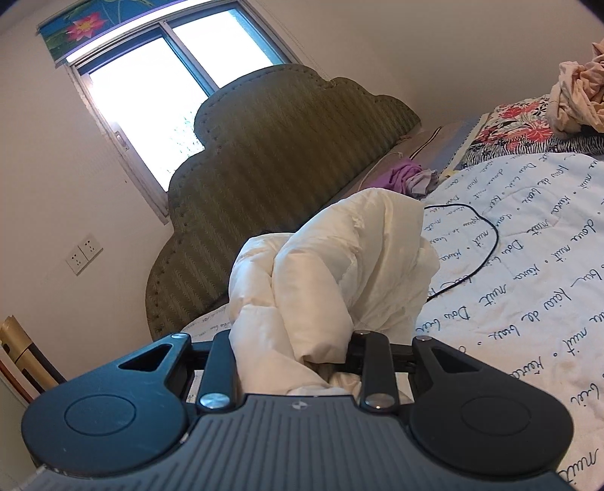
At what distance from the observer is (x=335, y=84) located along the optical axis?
4.757 feet

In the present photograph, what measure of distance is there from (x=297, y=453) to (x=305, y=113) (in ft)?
4.952

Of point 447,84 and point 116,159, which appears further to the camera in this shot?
point 447,84

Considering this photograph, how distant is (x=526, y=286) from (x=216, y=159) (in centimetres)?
117.3

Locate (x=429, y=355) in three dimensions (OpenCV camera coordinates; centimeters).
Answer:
(4.0, 3.2, 7.6)

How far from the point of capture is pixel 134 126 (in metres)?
1.057

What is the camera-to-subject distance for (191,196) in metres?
1.094

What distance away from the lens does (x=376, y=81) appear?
64.75 inches

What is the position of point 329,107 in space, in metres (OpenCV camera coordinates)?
(0.165, -0.812, 1.416)

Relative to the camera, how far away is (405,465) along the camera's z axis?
0.120 feet

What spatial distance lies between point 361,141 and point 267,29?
93.0 centimetres

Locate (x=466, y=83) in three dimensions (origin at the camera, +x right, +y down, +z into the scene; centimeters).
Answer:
(110.5, -112.8, 137.3)

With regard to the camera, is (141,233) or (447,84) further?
(447,84)

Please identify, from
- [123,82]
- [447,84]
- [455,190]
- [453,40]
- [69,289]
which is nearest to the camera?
[455,190]

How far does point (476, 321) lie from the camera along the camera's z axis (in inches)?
11.72

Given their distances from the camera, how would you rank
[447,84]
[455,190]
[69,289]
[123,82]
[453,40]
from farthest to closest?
[447,84] > [453,40] > [123,82] > [69,289] > [455,190]

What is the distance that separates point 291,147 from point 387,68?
119.0 cm

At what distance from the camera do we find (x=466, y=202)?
522 mm

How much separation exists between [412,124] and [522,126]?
1.193m

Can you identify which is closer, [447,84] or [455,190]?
[455,190]

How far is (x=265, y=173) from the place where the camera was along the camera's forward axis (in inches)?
48.75

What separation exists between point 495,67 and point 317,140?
4.254 feet

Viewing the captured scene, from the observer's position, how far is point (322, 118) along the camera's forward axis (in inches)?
54.86
